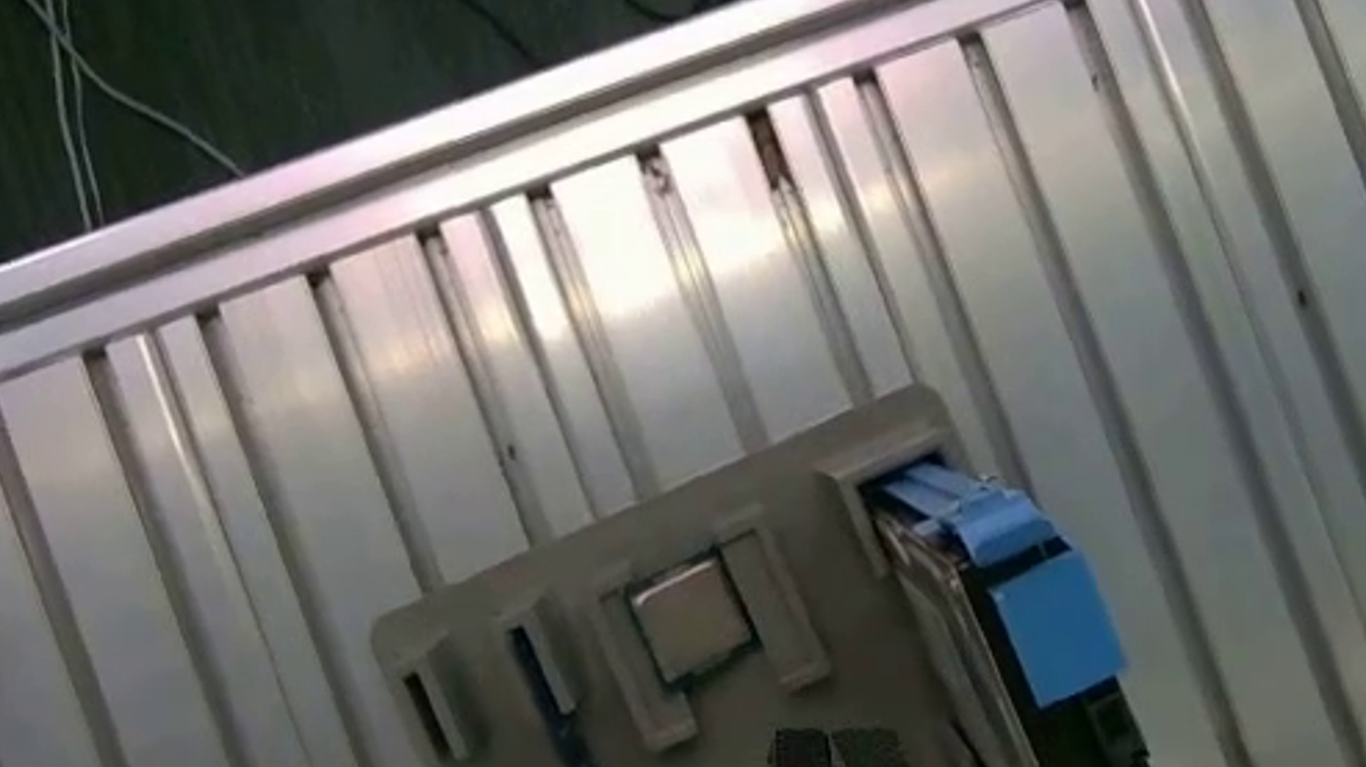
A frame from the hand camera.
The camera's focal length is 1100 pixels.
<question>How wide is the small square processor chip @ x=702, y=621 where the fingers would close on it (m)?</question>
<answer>0.031</answer>
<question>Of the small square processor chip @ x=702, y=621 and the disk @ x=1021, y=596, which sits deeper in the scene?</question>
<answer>small square processor chip</answer>
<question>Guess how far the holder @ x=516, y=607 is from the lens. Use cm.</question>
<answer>35.0</answer>
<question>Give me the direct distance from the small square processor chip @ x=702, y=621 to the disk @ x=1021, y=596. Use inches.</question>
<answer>6.4</answer>
